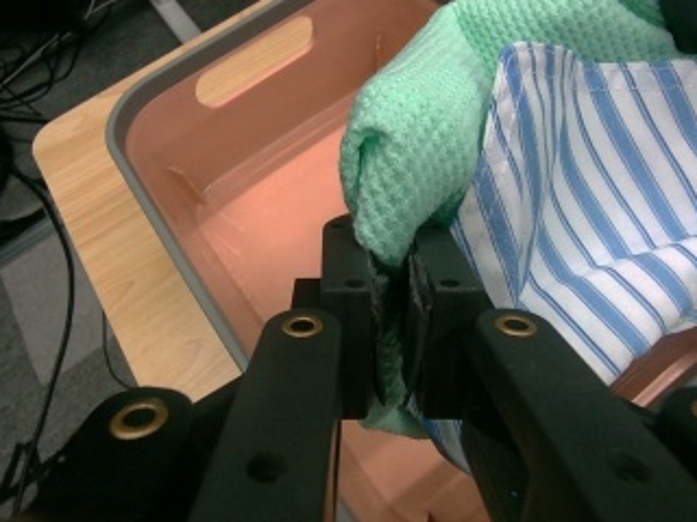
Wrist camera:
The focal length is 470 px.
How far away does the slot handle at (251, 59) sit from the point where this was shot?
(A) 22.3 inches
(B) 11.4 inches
B
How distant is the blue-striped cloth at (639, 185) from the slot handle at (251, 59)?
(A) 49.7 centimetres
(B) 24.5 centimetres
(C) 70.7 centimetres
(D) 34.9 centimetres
B
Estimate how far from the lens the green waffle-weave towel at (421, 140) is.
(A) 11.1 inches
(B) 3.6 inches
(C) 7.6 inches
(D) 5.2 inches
B
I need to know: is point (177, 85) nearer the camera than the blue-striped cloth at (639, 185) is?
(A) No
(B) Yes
A
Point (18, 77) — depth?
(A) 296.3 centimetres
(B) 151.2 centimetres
B
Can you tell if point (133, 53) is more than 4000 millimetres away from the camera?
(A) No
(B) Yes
A
